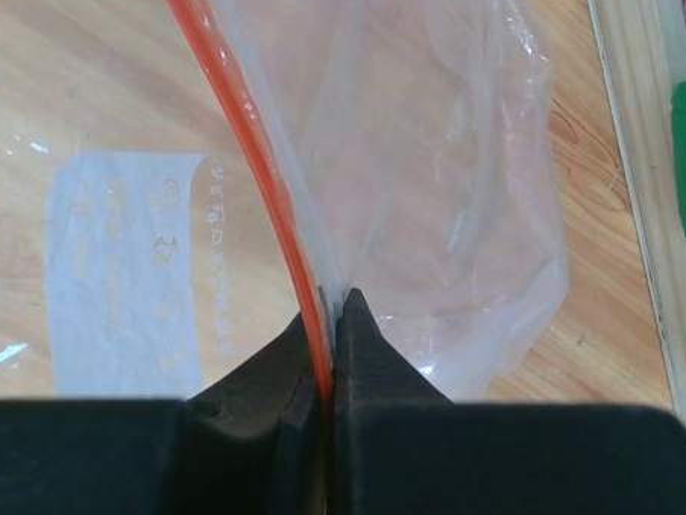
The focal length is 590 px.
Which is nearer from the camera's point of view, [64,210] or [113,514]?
[113,514]

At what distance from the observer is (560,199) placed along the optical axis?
0.34 meters

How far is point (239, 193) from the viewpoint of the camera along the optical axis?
30.8cm

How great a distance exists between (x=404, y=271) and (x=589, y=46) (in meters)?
0.17

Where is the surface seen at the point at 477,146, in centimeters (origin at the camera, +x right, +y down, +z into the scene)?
(7.3, -6.0, 31.4)

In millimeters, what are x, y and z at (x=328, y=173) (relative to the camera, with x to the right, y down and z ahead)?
(-7, -42, 293)

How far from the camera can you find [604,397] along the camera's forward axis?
36.9 cm

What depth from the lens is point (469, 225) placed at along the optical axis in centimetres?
32.0

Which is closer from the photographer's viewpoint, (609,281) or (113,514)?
(113,514)

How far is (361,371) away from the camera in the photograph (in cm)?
9.2

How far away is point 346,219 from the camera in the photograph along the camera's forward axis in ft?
0.99

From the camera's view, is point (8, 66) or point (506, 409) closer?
point (506, 409)

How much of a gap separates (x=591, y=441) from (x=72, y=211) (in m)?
0.30

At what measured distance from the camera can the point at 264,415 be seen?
7.4 centimetres

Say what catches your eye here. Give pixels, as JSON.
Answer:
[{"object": "red-orange zipper", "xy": [234, 101]}]

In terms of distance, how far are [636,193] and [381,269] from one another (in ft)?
0.54

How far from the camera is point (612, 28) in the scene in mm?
314

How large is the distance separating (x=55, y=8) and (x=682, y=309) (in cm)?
37.2
